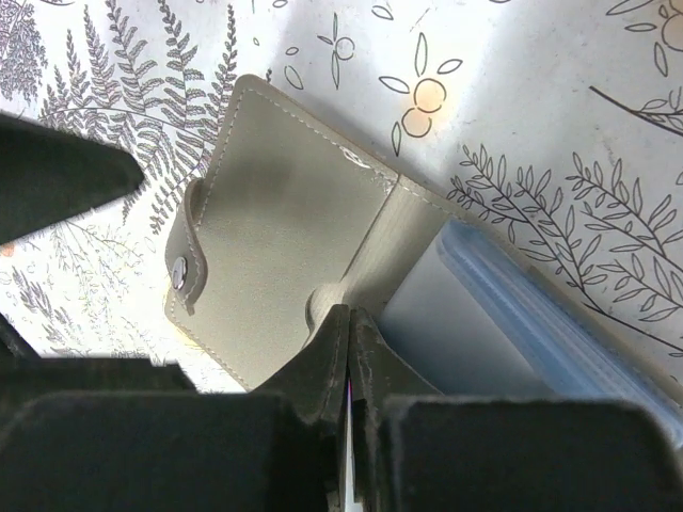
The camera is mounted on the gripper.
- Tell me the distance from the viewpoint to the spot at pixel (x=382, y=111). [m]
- 0.135 m.
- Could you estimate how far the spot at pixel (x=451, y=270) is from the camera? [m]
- 0.121 m.
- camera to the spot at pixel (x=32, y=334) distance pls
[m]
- 0.293 m.
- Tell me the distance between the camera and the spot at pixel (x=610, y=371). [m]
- 0.093 m.
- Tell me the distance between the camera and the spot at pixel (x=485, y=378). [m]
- 0.108 m.
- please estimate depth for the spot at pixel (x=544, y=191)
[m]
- 0.115 m.
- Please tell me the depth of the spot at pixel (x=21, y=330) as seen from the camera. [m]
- 0.301 m.
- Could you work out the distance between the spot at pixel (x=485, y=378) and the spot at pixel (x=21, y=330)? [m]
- 0.310 m.
